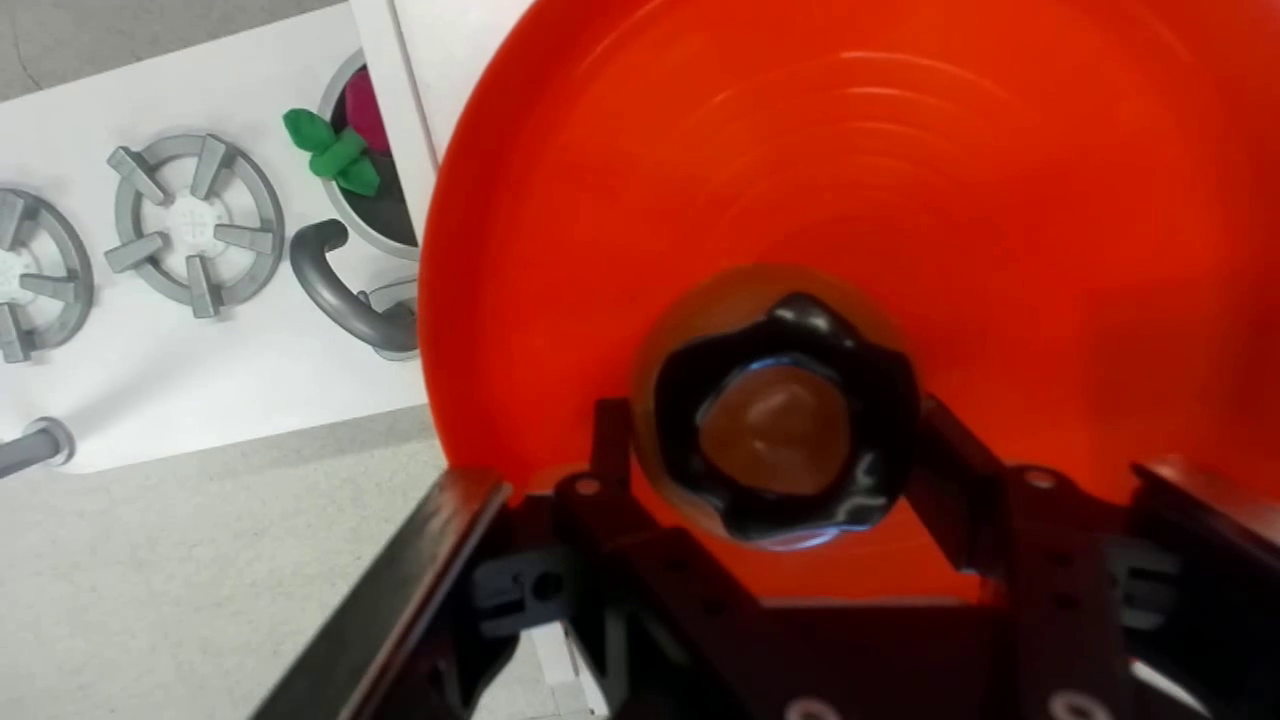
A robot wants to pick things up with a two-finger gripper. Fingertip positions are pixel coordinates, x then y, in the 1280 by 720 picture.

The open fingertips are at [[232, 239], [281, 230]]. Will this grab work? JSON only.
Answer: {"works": false, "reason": "finger_hits_object"}

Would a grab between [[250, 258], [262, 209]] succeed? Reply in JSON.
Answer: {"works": true}

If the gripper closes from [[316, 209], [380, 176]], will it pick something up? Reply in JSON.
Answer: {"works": false, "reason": "misses"}

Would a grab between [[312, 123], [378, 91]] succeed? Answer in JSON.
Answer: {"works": false, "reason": "finger_hits_object"}

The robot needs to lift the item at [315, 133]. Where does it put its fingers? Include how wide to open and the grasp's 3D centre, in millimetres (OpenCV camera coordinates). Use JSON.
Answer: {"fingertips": [[287, 165], [360, 117]], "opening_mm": 67, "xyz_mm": [-231, -160, 539]}

